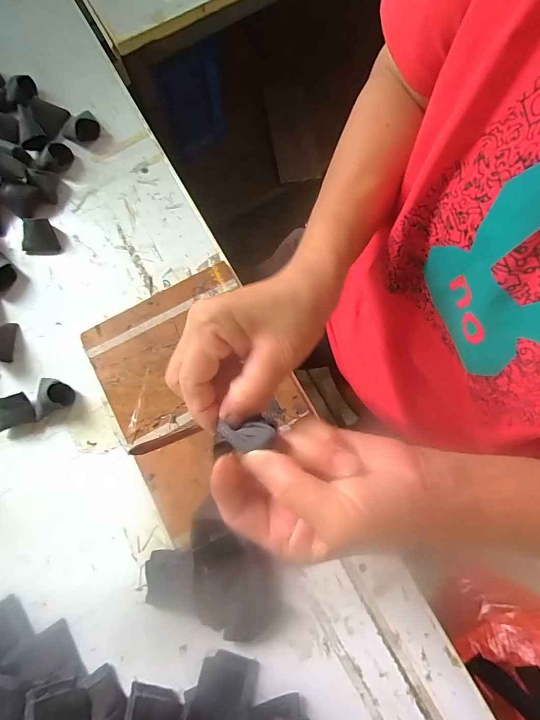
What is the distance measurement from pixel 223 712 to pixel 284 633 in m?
0.08

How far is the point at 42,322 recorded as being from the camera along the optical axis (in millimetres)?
415

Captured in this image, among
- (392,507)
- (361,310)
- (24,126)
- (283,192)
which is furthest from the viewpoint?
(283,192)

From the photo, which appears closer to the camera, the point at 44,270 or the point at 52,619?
the point at 52,619

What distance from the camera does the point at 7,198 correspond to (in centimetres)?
40.7

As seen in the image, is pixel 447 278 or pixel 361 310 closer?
pixel 447 278

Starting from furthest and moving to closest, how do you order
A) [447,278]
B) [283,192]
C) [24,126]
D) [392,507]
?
[283,192] → [24,126] → [447,278] → [392,507]

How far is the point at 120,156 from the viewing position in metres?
0.44

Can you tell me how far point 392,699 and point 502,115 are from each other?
461mm

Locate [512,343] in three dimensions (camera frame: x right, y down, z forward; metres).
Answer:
(0.135, -0.010, 0.220)

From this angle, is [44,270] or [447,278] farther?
[44,270]

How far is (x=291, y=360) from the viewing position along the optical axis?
20.5cm

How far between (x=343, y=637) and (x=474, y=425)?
0.802ft

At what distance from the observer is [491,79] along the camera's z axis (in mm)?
171

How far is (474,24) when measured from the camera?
0.601 feet

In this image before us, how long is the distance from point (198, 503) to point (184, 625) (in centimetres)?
11.5

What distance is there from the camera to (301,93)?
771mm

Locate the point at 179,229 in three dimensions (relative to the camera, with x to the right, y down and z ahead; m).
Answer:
(-0.107, -0.153, 0.432)

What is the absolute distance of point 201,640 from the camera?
376 mm

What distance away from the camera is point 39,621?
372mm

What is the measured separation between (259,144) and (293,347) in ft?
2.76

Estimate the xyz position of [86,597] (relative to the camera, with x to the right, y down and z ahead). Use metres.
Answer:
(-0.180, 0.230, 0.380)

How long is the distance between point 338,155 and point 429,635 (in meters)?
0.43
